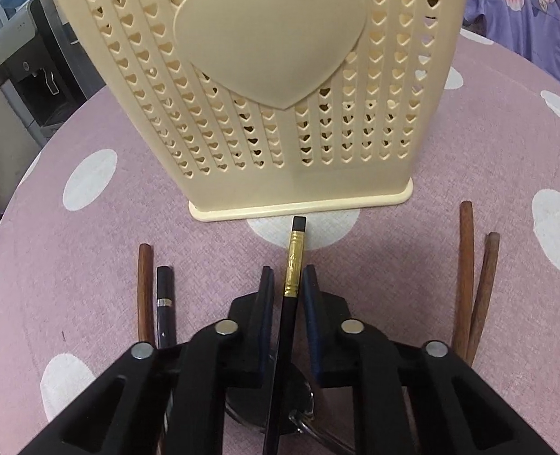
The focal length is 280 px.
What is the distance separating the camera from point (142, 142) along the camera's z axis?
0.210 metres

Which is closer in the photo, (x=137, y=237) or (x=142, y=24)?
(x=142, y=24)

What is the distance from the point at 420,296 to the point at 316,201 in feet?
0.240

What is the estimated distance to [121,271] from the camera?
5.80 inches

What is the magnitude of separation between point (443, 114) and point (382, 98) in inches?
5.20

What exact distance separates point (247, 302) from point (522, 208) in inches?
6.80

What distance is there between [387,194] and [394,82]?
6.9 centimetres

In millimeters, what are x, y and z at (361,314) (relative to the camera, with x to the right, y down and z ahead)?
(37, 40, 117)

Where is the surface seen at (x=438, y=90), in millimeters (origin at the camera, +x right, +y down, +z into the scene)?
(60, -51, 82)

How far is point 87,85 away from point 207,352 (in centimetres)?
86.3

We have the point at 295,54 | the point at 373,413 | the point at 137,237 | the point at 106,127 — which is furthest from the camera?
the point at 106,127

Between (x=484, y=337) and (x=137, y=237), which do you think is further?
(x=137, y=237)

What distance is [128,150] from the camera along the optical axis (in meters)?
0.208

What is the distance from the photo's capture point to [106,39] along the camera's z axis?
60 mm

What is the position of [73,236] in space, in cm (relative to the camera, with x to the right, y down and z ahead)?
(-15.8, 1.1, 16.9)

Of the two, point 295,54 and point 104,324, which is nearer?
point 295,54

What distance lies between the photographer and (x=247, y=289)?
132mm

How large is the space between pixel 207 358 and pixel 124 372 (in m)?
0.024

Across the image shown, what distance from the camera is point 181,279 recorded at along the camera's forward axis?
14.0 cm

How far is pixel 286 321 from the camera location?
11.2cm

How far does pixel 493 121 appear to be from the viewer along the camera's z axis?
0.543 feet

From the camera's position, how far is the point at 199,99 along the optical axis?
8.7 centimetres

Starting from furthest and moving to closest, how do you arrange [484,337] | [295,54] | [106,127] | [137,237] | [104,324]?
[106,127] → [137,237] → [104,324] → [484,337] → [295,54]
